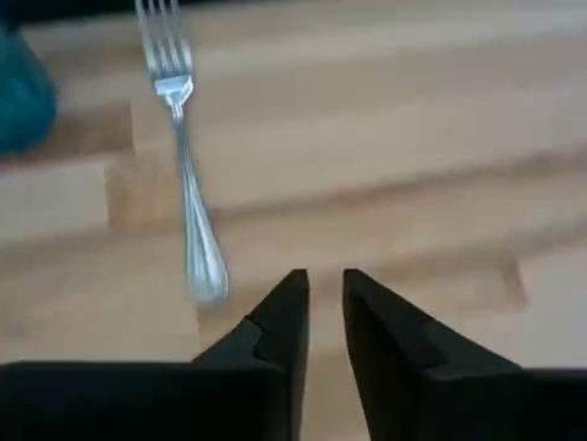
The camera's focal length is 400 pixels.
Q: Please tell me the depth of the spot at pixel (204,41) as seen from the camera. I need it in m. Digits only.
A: 0.259
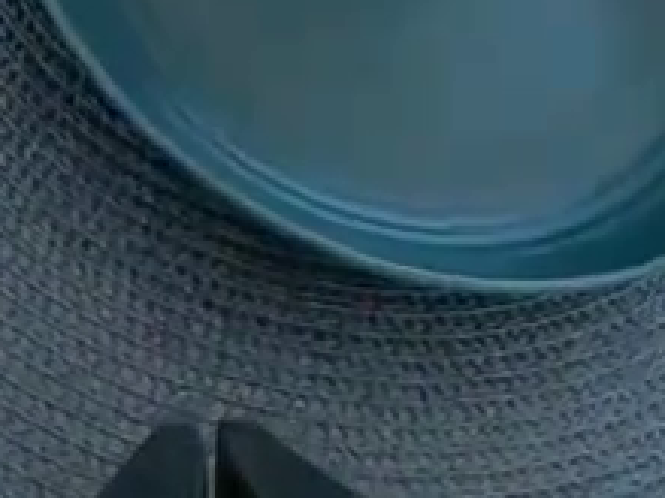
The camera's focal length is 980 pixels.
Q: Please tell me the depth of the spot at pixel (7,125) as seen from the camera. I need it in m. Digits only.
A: 0.204
